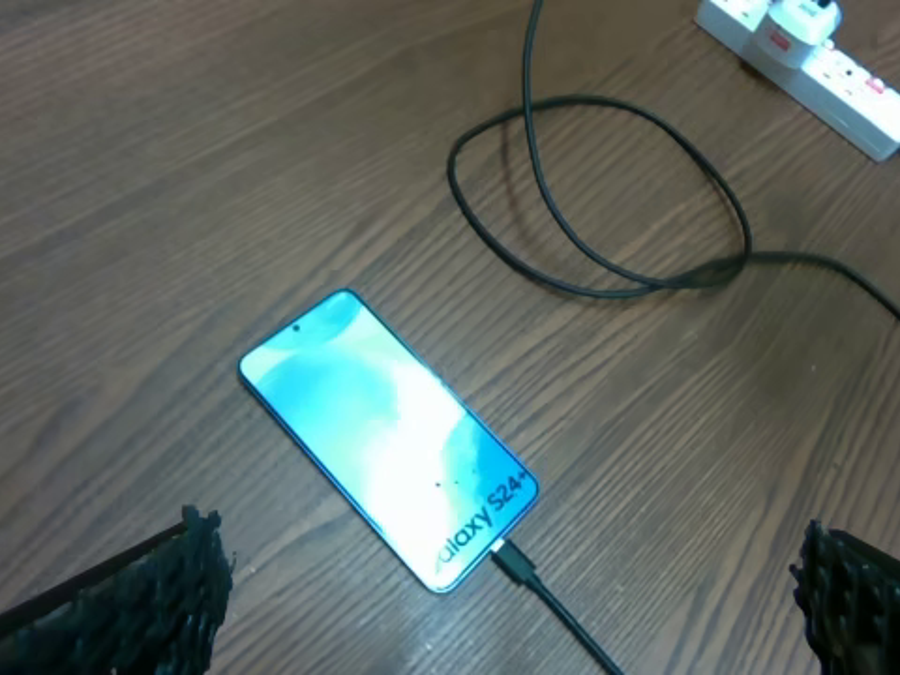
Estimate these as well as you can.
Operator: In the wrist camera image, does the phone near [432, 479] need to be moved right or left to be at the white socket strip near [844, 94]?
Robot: Right
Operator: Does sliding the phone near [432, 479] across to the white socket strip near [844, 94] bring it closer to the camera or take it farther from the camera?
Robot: Farther
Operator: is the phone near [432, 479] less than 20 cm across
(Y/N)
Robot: Y
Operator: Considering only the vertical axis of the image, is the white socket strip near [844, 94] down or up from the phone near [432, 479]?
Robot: Up
